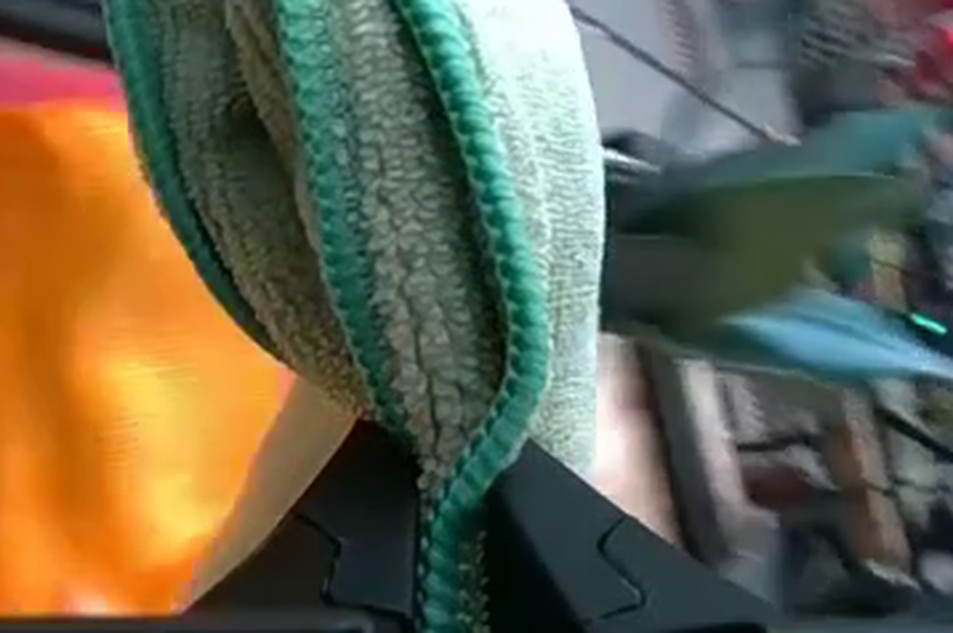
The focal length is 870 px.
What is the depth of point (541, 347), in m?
0.085
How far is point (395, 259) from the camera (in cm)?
8.6
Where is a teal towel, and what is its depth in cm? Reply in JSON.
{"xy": [366, 123], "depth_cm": 8.5}
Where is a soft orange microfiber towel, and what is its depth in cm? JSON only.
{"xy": [86, 394], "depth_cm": 22.4}
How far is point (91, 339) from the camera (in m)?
0.225
